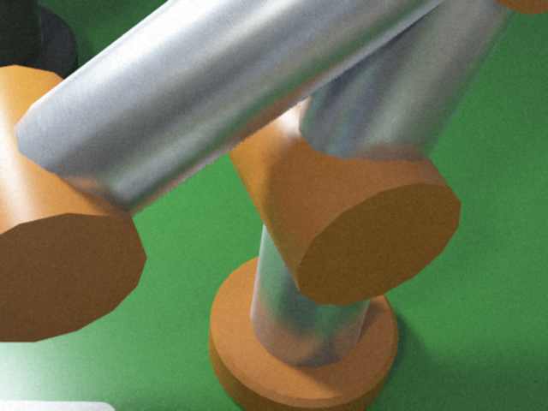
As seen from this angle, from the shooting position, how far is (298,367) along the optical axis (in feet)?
1.972

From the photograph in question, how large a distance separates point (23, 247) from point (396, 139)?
18.2 cm

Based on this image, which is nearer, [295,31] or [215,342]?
[295,31]

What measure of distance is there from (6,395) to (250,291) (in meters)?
0.171

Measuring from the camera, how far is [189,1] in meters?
0.418

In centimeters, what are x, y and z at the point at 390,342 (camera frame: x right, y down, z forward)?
(7.6, 9.0, 62.1)

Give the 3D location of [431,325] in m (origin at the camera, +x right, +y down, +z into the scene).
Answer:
(0.112, 0.086, 0.677)

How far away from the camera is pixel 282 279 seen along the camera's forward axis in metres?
0.546

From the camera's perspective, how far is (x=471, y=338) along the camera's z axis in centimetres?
67.3

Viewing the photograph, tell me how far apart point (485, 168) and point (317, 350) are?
279mm

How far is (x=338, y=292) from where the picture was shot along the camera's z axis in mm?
510

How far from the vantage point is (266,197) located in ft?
1.635

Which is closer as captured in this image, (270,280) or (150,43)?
(150,43)

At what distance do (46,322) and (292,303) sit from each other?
0.150 m

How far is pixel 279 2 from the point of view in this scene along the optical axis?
39.7cm

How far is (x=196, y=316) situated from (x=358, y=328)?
0.411ft

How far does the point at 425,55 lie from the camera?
427 mm

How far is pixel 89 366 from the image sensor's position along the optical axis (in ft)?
2.054

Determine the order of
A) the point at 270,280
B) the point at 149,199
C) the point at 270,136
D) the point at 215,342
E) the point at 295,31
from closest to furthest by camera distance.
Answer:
the point at 295,31 < the point at 149,199 < the point at 270,136 < the point at 270,280 < the point at 215,342

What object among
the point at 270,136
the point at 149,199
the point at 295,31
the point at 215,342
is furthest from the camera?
the point at 215,342

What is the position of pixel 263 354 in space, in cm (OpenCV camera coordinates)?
(-0.7, 9.5, 60.5)

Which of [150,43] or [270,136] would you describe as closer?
[150,43]

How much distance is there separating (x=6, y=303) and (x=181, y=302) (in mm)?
227
